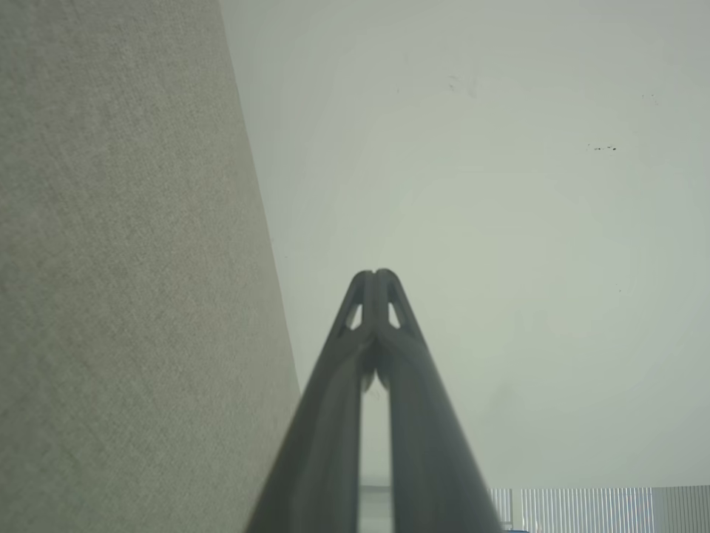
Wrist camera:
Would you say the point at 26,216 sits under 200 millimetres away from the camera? yes
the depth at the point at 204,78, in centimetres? 29.0 centimetres
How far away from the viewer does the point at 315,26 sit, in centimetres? 48.1 centimetres
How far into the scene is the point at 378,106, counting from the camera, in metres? 0.534 metres
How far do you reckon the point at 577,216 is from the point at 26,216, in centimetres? 69.4 centimetres
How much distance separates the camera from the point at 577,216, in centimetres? 60.4 centimetres
